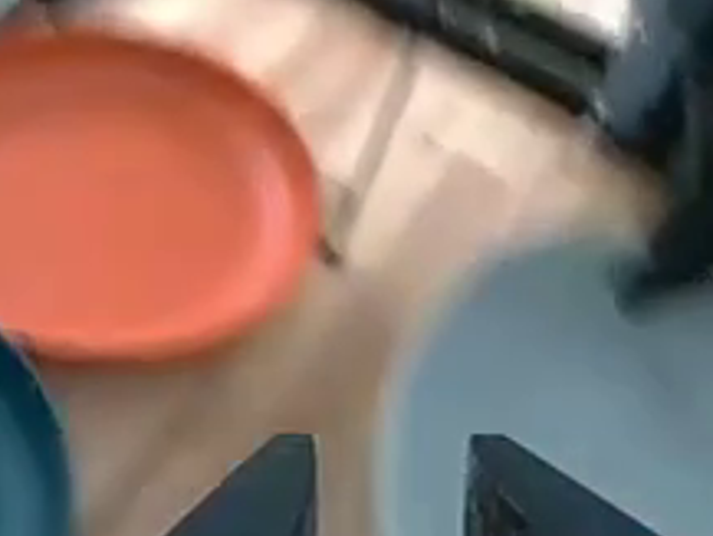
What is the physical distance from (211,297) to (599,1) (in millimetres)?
452

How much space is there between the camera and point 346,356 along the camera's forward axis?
0.53 metres

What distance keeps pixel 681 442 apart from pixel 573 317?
0.196ft

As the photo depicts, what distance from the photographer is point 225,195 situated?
490 mm

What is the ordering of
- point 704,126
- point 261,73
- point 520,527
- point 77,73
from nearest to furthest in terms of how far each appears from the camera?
point 520,527 → point 704,126 → point 77,73 → point 261,73

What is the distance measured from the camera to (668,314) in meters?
0.41

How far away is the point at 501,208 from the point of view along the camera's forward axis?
2.069 ft

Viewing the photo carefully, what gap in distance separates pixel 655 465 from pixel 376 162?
0.953 ft

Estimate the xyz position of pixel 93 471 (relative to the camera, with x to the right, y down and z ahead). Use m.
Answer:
(-0.101, 0.079, 0.405)

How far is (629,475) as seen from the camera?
0.39 metres

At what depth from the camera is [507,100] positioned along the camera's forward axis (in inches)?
27.49

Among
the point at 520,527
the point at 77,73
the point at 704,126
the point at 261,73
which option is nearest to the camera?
the point at 520,527

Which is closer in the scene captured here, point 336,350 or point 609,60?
point 336,350

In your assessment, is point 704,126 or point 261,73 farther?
point 261,73

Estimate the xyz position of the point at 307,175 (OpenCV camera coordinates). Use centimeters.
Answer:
(-2.3, -4.2, 48.5)

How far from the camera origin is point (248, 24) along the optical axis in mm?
679

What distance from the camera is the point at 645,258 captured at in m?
0.41

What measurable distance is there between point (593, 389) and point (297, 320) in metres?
0.18

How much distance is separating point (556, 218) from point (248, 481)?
562 mm

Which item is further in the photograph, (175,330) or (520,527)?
(175,330)

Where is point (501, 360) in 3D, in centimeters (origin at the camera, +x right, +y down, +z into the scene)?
(5.2, 3.4, 39.0)

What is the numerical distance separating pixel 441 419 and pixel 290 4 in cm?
40.9

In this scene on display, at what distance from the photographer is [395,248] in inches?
23.15
